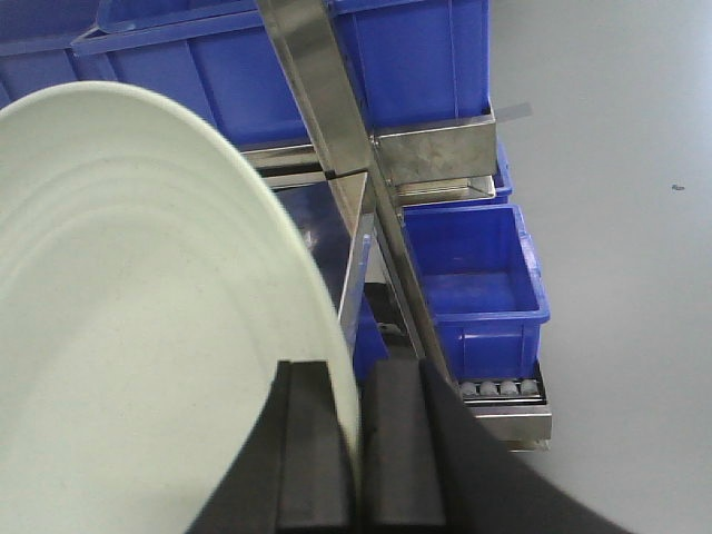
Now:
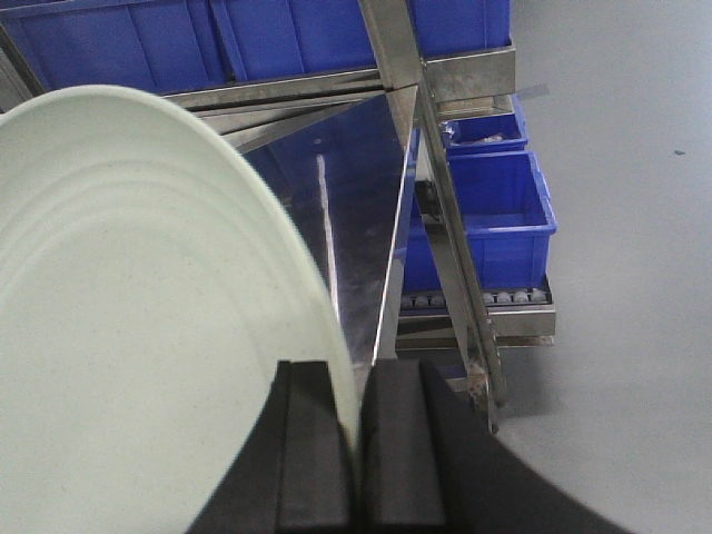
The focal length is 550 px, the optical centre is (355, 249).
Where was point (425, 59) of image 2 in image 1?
[376, 135]
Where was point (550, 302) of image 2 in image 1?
[542, 396]
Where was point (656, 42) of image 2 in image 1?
[647, 57]
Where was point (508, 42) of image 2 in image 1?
[487, 110]
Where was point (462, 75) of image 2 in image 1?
[427, 152]
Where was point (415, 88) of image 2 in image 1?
[364, 176]
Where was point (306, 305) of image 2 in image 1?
moved
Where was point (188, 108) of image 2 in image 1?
hidden
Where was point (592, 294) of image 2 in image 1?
[589, 365]
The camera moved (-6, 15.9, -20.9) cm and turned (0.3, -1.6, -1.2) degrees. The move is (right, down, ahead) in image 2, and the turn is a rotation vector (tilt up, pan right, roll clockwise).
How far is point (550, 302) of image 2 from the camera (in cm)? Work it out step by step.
Match in image 1: (542, 396)
Lens distortion: small
With the camera's turn undone = (542, 396) rotated by (-0.3, 1.6, 1.2) degrees = (556, 405)
Parallax in y = 405 − 302 = 103 px
Pixels from centre = 405 − 249 = 156 px
Depth = (focal length × move down − pixels from centre × move ahead) / parallax = (550 × 15.9 − 156 × (-20.9)) / 103 = (8745 − (-3260.4)) / 103 = 12005.4 / 103 = 116.6 cm
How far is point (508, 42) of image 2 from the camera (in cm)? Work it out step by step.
Match in image 1: (487, 110)
Lens distortion: small
With the camera's turn undone = (487, 110) rotated by (-0.3, 1.6, 1.2) degrees = (506, 115)
Parallax in y = 115 − 42 = 73 px
Pixels from centre = 115 − 249 = -134 px
Depth = (focal length × move down − pixels from centre × move ahead) / parallax = (550 × 15.9 − (-134) × (-20.9)) / 73 = (8745 − 2800.6) / 73 = 5944.4 / 73 = 81.4 cm
